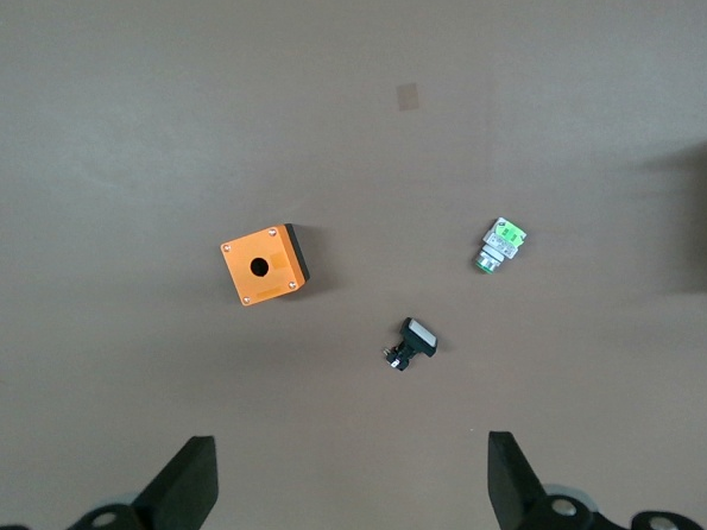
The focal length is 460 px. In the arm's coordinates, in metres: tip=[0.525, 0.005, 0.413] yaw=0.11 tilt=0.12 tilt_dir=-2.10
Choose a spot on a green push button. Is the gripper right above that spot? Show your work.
Green push button: at (502, 244)
Going straight down, the gripper lands at: (399, 258)
Offset right in the picture ≈ 0.121 m
Offset up in the picture ≈ 0.020 m
Picture right, in the arm's axes = (cos(yaw), sin(yaw)) = (cos(0.11), sin(0.11)) = (0.994, 0.110)
Picture up, in the arm's axes = (-sin(yaw), cos(yaw)) = (-0.110, 0.994)
Move = offset right * picture right + offset up * picture up = 0.121 * (0.994, 0.110) + 0.020 * (-0.110, 0.994) = (0.118, 0.033) m
New position = tip + move = (0.525, 0.005) + (0.118, 0.033) = (0.643, 0.038) m
Distance to move = sqrt(0.118^2 + 0.033^2) = 0.123 m
Lined up (within 0.02 m)? 0.123 >= 0.02, so no
